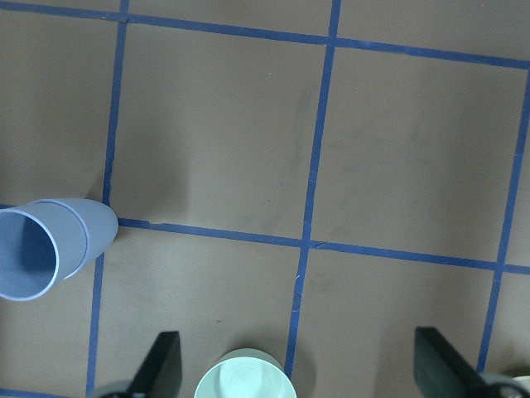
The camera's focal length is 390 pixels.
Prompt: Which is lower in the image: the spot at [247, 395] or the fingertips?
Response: The spot at [247, 395]

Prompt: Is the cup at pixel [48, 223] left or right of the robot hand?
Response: Left

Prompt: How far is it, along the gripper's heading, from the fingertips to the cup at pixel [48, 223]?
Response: 15.8 centimetres

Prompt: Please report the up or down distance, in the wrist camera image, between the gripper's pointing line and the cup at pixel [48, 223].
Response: Up: 2.0 centimetres

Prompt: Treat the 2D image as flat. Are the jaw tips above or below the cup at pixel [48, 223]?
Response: Below

